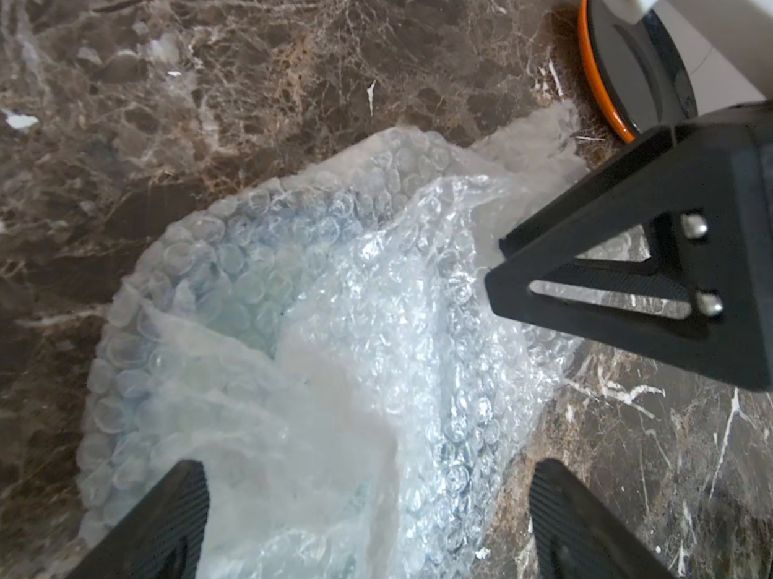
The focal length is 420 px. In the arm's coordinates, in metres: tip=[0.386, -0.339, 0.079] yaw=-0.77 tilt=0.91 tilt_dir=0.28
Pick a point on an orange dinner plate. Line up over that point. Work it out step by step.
Orange dinner plate: at (594, 69)
Going straight down, the gripper lands at: (270, 447)
Error right in the image: about 0.218 m
Error up in the image: about 0.220 m
Image right, in the arm's axes = (cos(yaw), sin(yaw)) = (cos(-0.77), sin(-0.77)) = (0.718, -0.696)
Image up, in the arm's axes = (-sin(yaw), cos(yaw)) = (0.696, 0.718)
Move = error right * image right + error up * image up = 0.218 * (0.718, -0.696) + 0.220 * (0.696, 0.718) = (0.310, 0.006) m
Target = tip + move = (0.386, -0.339) + (0.310, 0.006) = (0.696, -0.333) m
Length of the move = sqrt(0.310^2 + 0.006^2) = 0.310 m
Lined up before the move (within 0.02 m)? 0.310 >= 0.02, so no
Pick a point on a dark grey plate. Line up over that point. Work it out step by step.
Dark grey plate: at (632, 63)
Going straight down, the gripper lands at: (270, 447)
Error right in the image: about 0.287 m
Error up in the image: about 0.254 m
Image right, in the arm's axes = (cos(yaw), sin(yaw)) = (cos(-0.77), sin(-0.77)) = (0.718, -0.696)
Image up, in the arm's axes = (-sin(yaw), cos(yaw)) = (0.696, 0.718)
Move = error right * image right + error up * image up = 0.287 * (0.718, -0.696) + 0.254 * (0.696, 0.718) = (0.383, -0.017) m
Target = tip + move = (0.386, -0.339) + (0.383, -0.017) = (0.769, -0.356) m
Length of the move = sqrt(0.383^2 + (-0.017)^2) = 0.383 m
Lined up before the move (within 0.02 m)? 0.383 >= 0.02, so no
